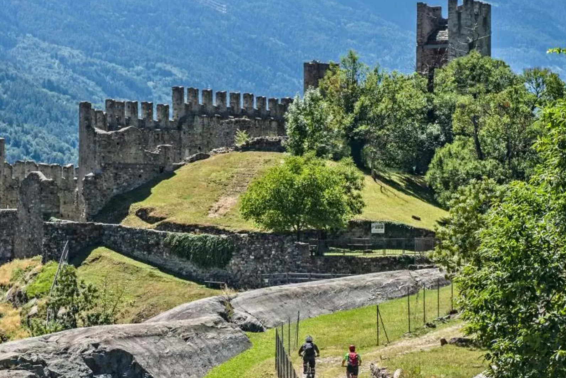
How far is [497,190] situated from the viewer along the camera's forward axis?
132ft

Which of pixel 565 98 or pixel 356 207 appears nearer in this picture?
pixel 565 98

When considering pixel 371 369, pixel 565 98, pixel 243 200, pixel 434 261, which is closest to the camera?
pixel 565 98

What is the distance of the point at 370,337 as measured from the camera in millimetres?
45092

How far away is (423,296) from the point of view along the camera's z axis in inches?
1952

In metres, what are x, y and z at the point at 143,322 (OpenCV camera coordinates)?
(-4.96, 4.74, 46.62)

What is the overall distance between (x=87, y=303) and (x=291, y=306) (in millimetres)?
8730

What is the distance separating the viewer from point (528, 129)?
104 ft

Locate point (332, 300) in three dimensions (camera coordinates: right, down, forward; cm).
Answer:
(196, 437, 5192)

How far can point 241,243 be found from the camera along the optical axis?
193 ft

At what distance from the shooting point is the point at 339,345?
4462cm

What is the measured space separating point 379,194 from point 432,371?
43.8m

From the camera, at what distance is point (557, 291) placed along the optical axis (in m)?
23.2

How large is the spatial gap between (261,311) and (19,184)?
3051 centimetres

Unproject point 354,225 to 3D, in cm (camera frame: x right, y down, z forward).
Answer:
(353, 182, 6516)

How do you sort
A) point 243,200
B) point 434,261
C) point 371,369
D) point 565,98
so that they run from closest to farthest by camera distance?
point 565,98, point 371,369, point 434,261, point 243,200

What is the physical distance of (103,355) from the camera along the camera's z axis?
3857cm

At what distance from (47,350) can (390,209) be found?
35.9 meters

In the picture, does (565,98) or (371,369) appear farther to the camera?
(371,369)

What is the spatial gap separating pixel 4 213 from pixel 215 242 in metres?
16.3

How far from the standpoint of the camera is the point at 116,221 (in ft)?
233

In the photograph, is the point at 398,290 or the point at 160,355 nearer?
the point at 160,355

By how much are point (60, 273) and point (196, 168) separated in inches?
889
